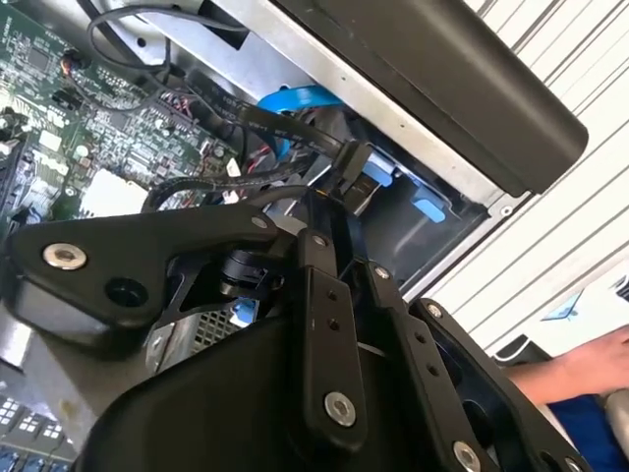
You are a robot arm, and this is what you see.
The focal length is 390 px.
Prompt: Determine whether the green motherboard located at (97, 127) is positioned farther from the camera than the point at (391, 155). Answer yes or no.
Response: yes

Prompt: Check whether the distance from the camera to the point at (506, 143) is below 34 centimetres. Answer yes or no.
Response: yes

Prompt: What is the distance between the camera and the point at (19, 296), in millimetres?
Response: 63 millimetres

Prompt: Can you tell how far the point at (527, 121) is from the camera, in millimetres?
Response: 147 millimetres

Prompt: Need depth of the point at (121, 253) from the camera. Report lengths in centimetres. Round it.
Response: 8 centimetres

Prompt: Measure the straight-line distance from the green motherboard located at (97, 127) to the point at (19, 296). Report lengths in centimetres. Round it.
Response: 27 centimetres

